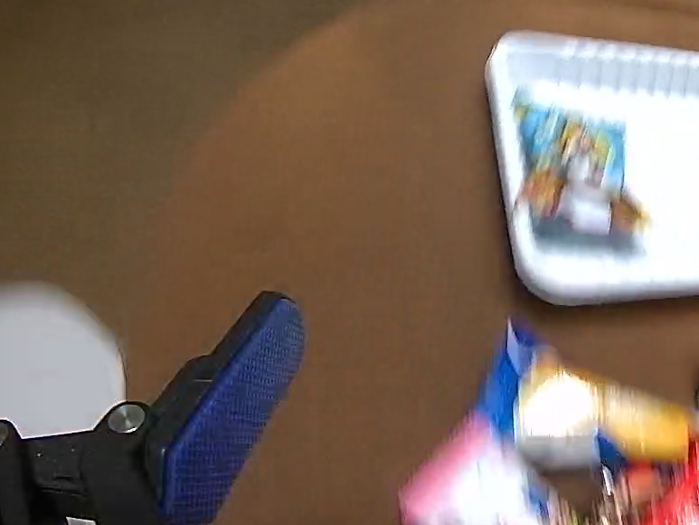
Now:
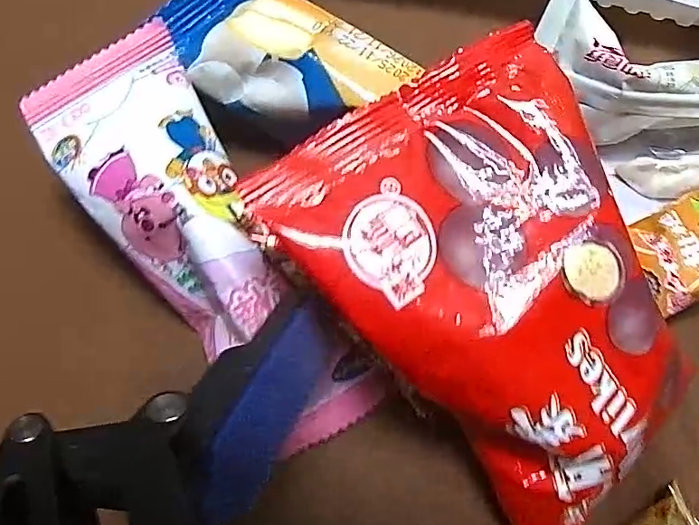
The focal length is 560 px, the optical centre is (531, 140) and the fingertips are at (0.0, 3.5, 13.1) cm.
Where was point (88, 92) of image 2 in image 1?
[448, 480]
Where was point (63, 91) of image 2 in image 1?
[427, 483]
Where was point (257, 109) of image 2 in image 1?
[565, 462]
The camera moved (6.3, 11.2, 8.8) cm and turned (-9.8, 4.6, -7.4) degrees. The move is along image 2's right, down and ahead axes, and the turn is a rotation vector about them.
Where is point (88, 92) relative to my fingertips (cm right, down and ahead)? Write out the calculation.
Match in image 1: (448, 480)
Lens distortion: too large to triangulate
Depth by eye ~ 12.2 cm
Right of the camera ~ -12.6 cm
Down from the camera ~ -1.3 cm
From the fingertips = (right, down, depth) - fingertips = (-12.6, -1.3, 12.2) - (0.0, 3.5, 13.1) = (-12.6, -4.8, -0.9) cm
Would the fingertips close on that exact spot? no
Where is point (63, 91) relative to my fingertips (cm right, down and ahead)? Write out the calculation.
Match in image 1: (427, 483)
Lens distortion: too large to triangulate
Depth by eye ~ 11.7 cm
Right of the camera ~ -13.3 cm
Down from the camera ~ -1.4 cm
From the fingertips = (right, down, depth) - fingertips = (-13.3, -1.4, 11.7) - (0.0, 3.5, 13.1) = (-13.3, -4.9, -1.4) cm
Would the fingertips close on that exact spot? no
